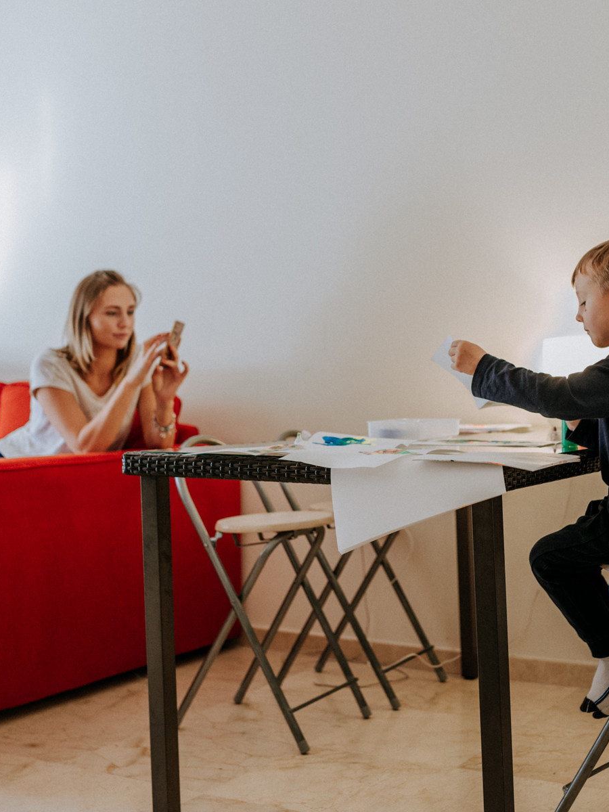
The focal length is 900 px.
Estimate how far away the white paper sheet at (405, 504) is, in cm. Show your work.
Endpoints: (332, 510), (505, 480)
Real size ≈ 27.3 cm
Size in pixels = √((505 − 332)² + (510 − 480)²) = 176 px
Distance = focal length × real size ÷ size in pixels = 900 × 27.3 ÷ 176 = 139.6 cm
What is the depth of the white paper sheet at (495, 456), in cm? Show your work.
Endpoints: (414, 459), (579, 459)
Real size ≈ 26.2 cm
Size in pixels = 579 − 414 = 165 px
Distance = focal length × real size ÷ size in pixels = 900 × 26.2 ÷ 165 = 142.9 cm
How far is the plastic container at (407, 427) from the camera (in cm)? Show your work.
Endpoints: (367, 428), (458, 428)
Real size ≈ 20.7 cm
Size in pixels = 458 − 367 = 91 px
Distance = focal length × real size ÷ size in pixels = 900 × 20.7 ÷ 91 = 204.7 cm
